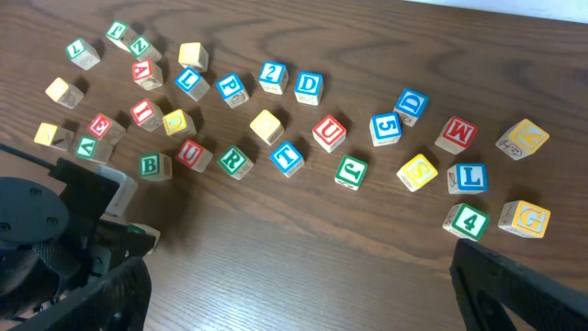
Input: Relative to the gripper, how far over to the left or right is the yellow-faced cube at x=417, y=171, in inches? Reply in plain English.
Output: Relative to the jaws, the side-to-side position of the yellow-faced cube at x=417, y=171 is 5.5 in right.
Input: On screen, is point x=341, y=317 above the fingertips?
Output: No.
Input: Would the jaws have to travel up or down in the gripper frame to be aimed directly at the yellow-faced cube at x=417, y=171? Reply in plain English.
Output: In the gripper's frame, pointing straight at the yellow-faced cube at x=417, y=171 requires the gripper to move down.
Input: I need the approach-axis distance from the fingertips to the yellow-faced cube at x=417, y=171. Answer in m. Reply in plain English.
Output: The forward offset of the yellow-faced cube at x=417, y=171 from the gripper's fingertips along the gripper's pointing direction is 0.229 m.
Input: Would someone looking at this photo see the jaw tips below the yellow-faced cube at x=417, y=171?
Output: Yes.
